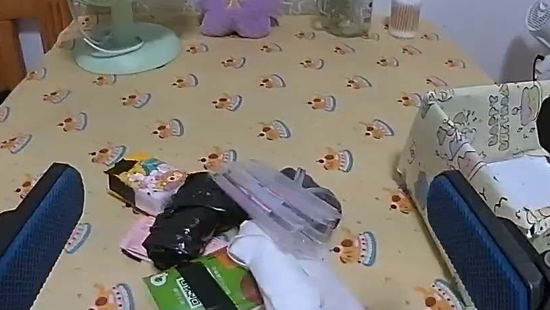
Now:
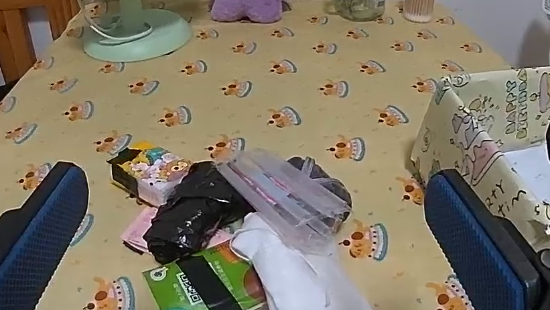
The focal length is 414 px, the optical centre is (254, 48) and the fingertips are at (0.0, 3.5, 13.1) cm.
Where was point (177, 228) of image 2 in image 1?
[176, 235]
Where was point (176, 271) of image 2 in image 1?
[176, 276]
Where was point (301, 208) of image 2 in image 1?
[295, 215]
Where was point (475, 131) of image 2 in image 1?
[459, 143]
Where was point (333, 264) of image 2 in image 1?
[326, 268]
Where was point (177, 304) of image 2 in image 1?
[177, 308]
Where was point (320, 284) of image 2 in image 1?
[314, 288]
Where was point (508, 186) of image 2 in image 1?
[490, 194]
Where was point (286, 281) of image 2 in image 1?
[282, 284]
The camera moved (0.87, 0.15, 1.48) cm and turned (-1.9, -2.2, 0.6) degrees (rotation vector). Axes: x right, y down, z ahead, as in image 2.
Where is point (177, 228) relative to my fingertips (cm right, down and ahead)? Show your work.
Same point in image 1: (176, 235)
Lens distortion: large, but it mostly cancels out here
Corrected for the turn = (176, 235) rotated by (1.9, 2.2, -0.6) degrees = (195, 218)
Shift in x = 195 - 177 = 18 px
Pixels from centre = 195 - 254 = -59 px
Depth = (focal length * move right - pixels from centre * move ahead) / shift = (414 * 0.87 - (-59) * 1.48) / 18 = (360.18 - (-87.32)) / 18 = 447.5 / 18 = 24.9 cm
Right of the camera: about -5.0 cm
Down from the camera: about 11.7 cm
Offset = (right, down, depth) - fingertips = (-5.0, 11.7, 24.9) - (0.0, 3.5, 13.1) = (-5.0, 8.2, 11.8) cm
Would the fingertips close on that exact spot? no
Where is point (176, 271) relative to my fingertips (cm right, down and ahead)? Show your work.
Same point in image 1: (176, 276)
Lens distortion: large, but it mostly cancels out here
Corrected for the turn = (176, 276) rotated by (1.9, 2.2, -0.6) degrees = (196, 258)
Shift in x = 196 - 176 = 20 px
Pixels from centre = 196 - 254 = -58 px
Depth = (focal length * move right - pixels from centre * move ahead) / shift = (414 * 0.87 - (-58) * 1.48) / 20 = (360.18 - (-85.84)) / 20 = 446.02 / 20 = 22.3 cm
Right of the camera: about -4.7 cm
Down from the camera: about 13.6 cm
Offset = (right, down, depth) - fingertips = (-4.7, 13.6, 22.3) - (0.0, 3.5, 13.1) = (-4.7, 10.1, 9.2) cm
Would the fingertips close on that exact spot? no
